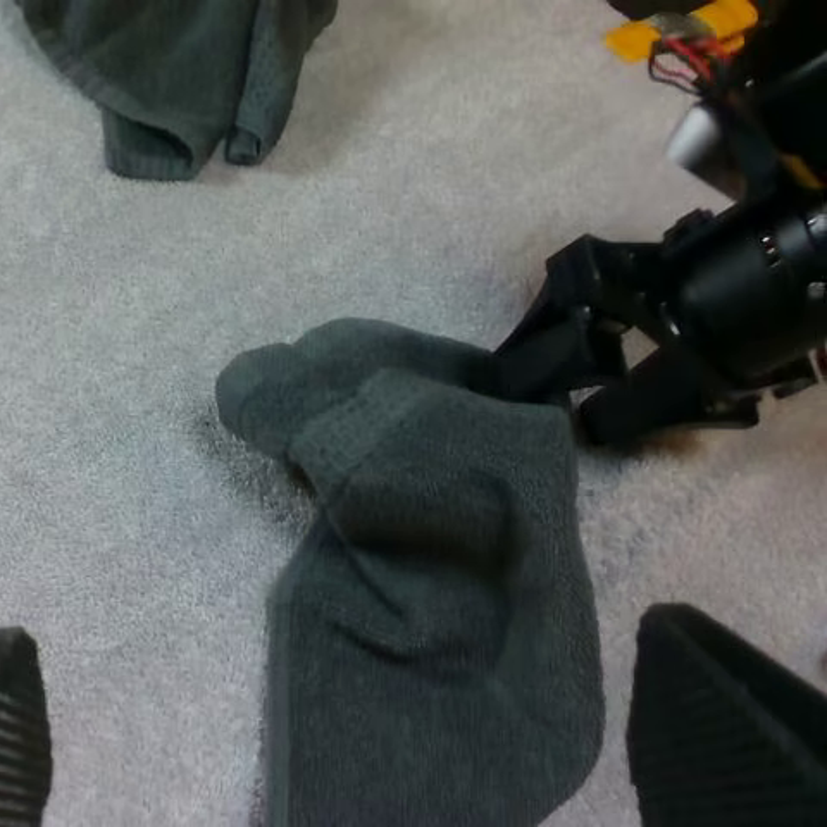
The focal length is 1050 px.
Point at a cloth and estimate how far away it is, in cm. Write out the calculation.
Pixel: (435, 662)
Endpoints: (276, 592), (581, 555)
Apparent size = sqrt((581 - 276)^2 + (592 - 555)^2) = 307 px
True size: about 12.7 cm
Depth = focal length * true size / apparent size = 1050 * 12.7 / 307 = 43.4 cm
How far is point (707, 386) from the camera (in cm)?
41.0
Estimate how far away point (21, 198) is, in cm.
51.3
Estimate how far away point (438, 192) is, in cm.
56.2
